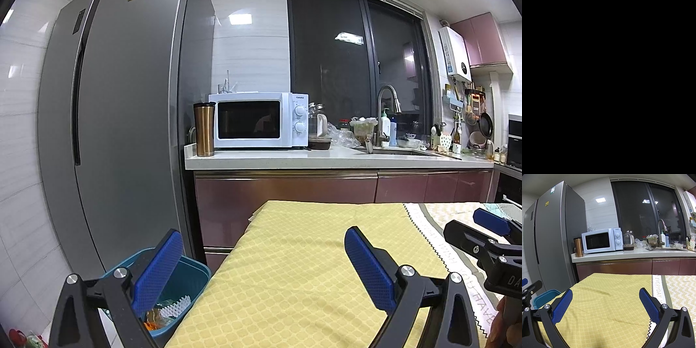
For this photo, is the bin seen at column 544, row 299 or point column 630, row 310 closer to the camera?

point column 630, row 310

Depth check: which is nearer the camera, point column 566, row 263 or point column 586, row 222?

point column 566, row 263

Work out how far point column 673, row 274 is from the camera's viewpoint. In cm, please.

about 63.2 cm

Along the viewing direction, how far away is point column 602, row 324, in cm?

about 16.2 cm

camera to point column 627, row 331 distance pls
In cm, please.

about 13.5 cm

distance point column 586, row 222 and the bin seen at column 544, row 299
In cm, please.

about 119.7 cm

